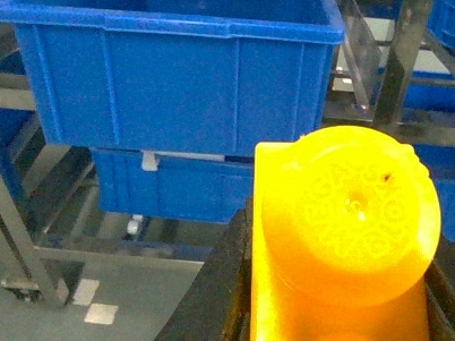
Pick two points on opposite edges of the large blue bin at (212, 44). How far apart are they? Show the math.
True span ≈ 33.1 cm
Edge pixels: (16, 31), (333, 52)
Span in the image = √((333 − 16)² + (52 − 31)²) = 318 px
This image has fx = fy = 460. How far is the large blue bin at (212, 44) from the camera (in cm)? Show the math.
Distance = focal length × true span / span in the image = 460 × 33.1 / 318 = 47.9 cm
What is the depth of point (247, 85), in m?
0.502
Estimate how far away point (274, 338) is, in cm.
7.2
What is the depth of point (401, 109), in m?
0.671
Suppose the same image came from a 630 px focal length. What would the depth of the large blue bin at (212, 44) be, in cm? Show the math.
Distance = focal length × true span / span in the image = 630 × 33.1 / 318 = 65.6 cm
